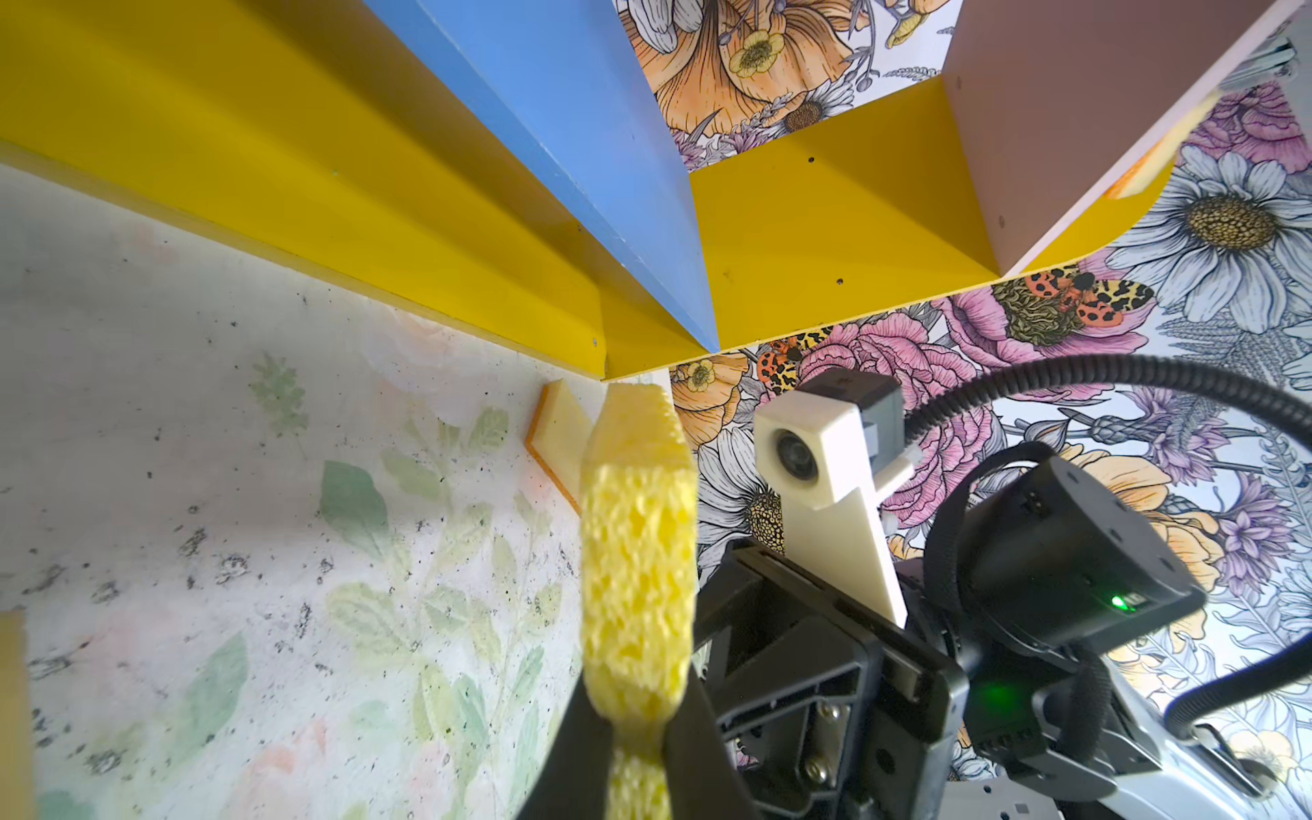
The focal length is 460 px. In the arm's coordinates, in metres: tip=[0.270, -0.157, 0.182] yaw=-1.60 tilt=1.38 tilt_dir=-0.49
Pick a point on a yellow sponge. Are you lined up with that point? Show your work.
Yellow sponge: at (639, 471)
Spot straight below the gripper: (148, 694)
Gap right in the picture: about -0.043 m (measured in the arm's xy plane; from this camera angle, the point appears right of the landing spot)
Gap up in the picture: about 0.018 m
Picture right, in the arm's axes = (cos(yaw), sin(yaw)) = (cos(-1.60), sin(-1.60)) = (-0.029, -1.000)
Picture up, in the arm's axes = (-sin(yaw), cos(yaw)) = (1.000, -0.029)
Move = gap right * picture right + gap up * picture up = -0.043 * (-0.029, -1.000) + 0.018 * (1.000, -0.029) = (0.019, 0.042) m
Target = tip + move = (0.270, -0.157) + (0.019, 0.042) = (0.289, -0.115) m
Distance to move = sqrt(0.019^2 + 0.042^2) = 0.046 m
Lined up (within 0.02 m)? 0.046 >= 0.02, so no
